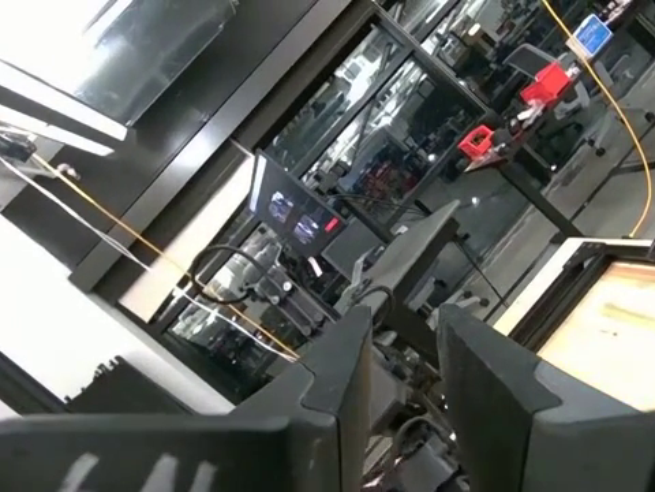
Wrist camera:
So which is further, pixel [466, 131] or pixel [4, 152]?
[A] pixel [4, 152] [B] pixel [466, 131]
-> [B]
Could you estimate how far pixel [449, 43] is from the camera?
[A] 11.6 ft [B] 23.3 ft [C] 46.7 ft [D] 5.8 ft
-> [A]
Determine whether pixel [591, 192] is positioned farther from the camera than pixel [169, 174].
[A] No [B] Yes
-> [A]
